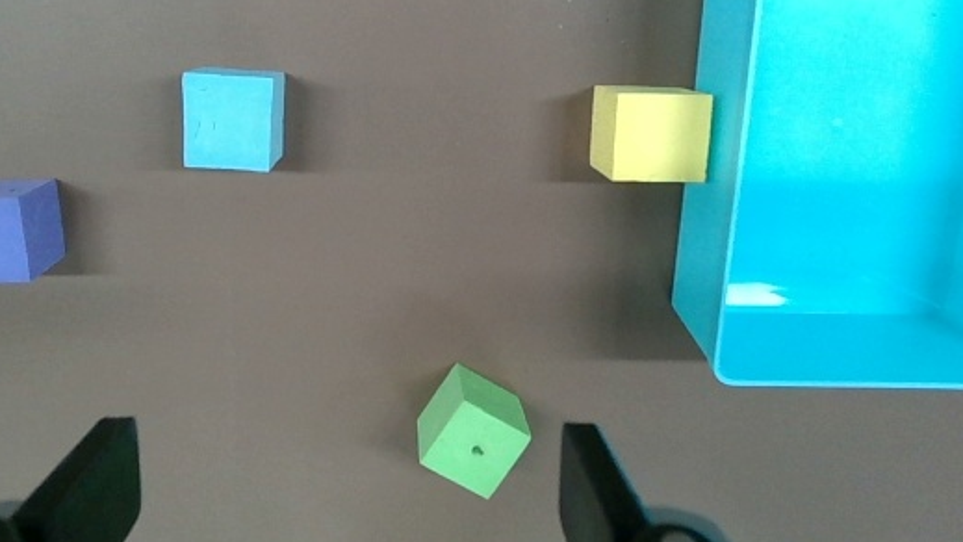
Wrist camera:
### From the gripper's perspective, how far above or below its aim is the blue block @ (232,104)?
(A) 71 millimetres down
(B) 71 millimetres up
(B)

### Project the fingertip-to-blue block @ (232,104) vector onto the approach axis: how long is it?
(A) 319 millimetres
(B) 598 millimetres
(C) 2102 millimetres
(D) 1121 millimetres
(A)

### Please say distance from gripper finger tip until the resting block @ (475,433).
(A) 660 millimetres
(B) 385 millimetres
(B)

